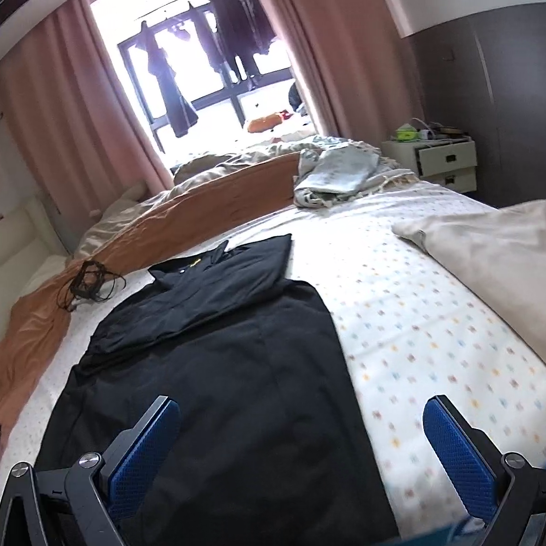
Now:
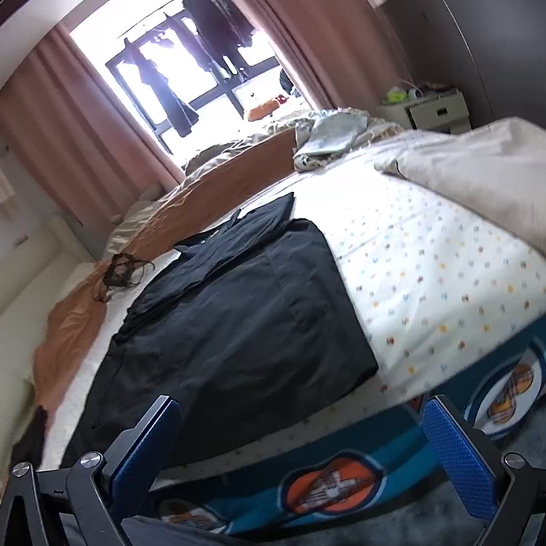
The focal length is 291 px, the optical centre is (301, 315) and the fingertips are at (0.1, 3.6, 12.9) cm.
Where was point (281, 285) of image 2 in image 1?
[278, 383]
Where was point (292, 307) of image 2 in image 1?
[295, 425]
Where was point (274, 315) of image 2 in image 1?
[270, 429]
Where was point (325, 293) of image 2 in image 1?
[338, 419]
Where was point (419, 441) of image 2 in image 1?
out of view
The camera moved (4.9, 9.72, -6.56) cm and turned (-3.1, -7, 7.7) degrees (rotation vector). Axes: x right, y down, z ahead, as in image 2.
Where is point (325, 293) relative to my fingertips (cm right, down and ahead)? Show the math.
Same point in image 1: (338, 419)
Lens distortion: small
Without the rotation = (338, 419) rotated by (3.1, 7, -7.7) degrees = (387, 396)
Disparity in y = 396 − 293 = 103 px
Pixels from centre = 396 − 315 = 81 px
Depth = (focal length × move down − pixels from centre × move ahead) ÷ disparity = (291 × 9.72 − 81 × (-6.56)) ÷ 103 = (2828.52 − (-531.36)) ÷ 103 = 3359.88 ÷ 103 = 32.6 cm
Right of the camera = (x − centre x) × depth ÷ focal length = (325 − 301) × 32.6 ÷ 291 = 2.7 cm
Down from the camera = (y − centre y) × depth ÷ focal length = (293 − 315) × 32.6 ÷ 291 = -2.5 cm
From the fingertips = (right, down, depth) − fingertips = (2.7, -2.5, 32.6) − (0.1, 3.6, 12.9) = (2.6, -6.1, 19.7) cm
If I closed now, would that point be between the fingertips? no
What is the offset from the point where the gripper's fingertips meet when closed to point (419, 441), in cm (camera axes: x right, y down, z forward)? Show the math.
Same point in image 1: out of view, so can't triangulate
Depth ≈ 31.2 cm
Right of the camera ≈ 14.5 cm
Down from the camera ≈ 15.4 cm
From the fingertips = (right, down, depth) − fingertips = (14.5, 15.4, 31.2) − (0.1, 3.6, 12.9) = (14.4, 11.8, 18.3) cm
If I closed now, would that point be between the fingertips? no
